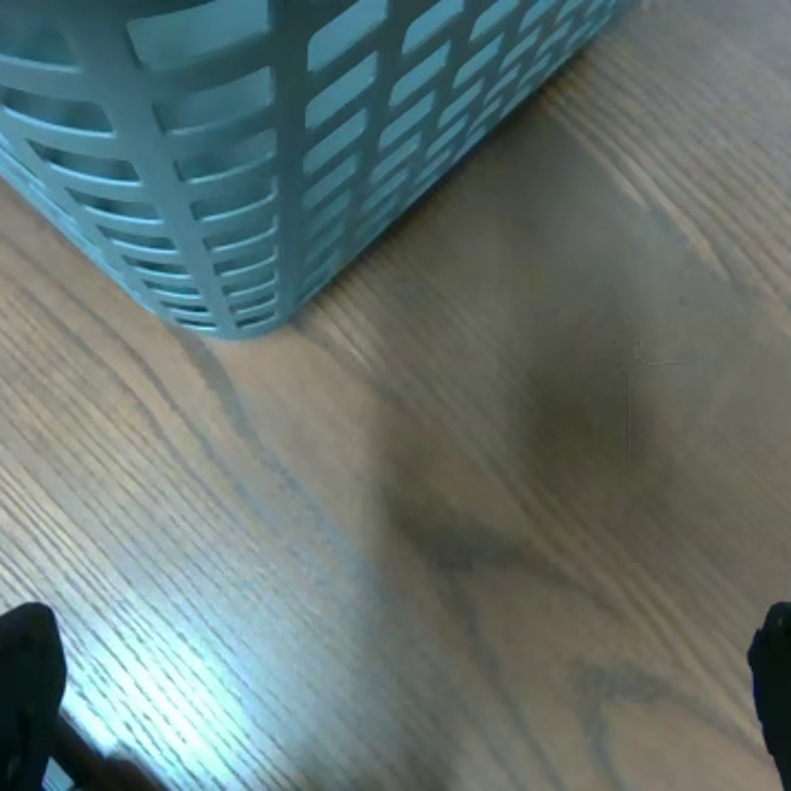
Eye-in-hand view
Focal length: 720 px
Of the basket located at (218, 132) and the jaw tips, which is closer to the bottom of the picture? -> the jaw tips
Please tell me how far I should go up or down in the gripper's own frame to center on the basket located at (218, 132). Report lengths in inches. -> up: 2.2 inches
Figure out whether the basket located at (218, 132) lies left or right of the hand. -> left
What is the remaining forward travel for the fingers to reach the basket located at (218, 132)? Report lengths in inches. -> 3.9 inches
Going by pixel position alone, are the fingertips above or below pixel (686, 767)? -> above
